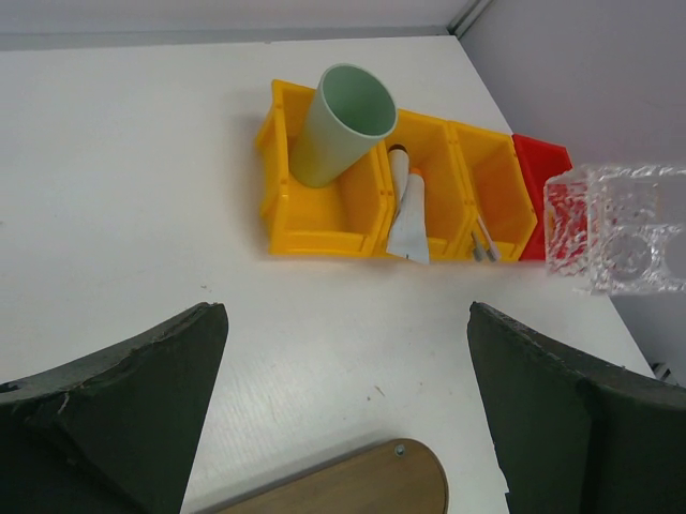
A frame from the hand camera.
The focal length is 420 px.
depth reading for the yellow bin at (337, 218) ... 0.51 metres
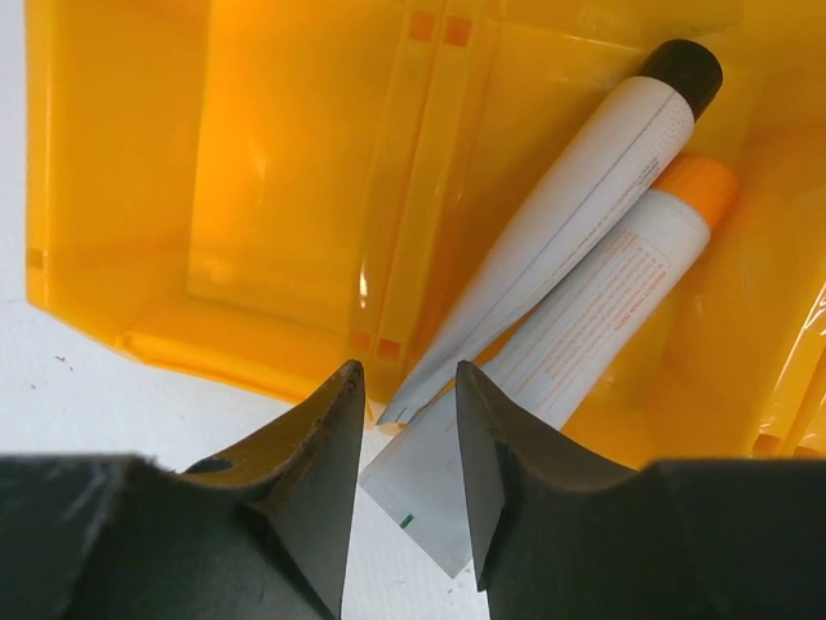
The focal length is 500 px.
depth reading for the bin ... 0.22 metres
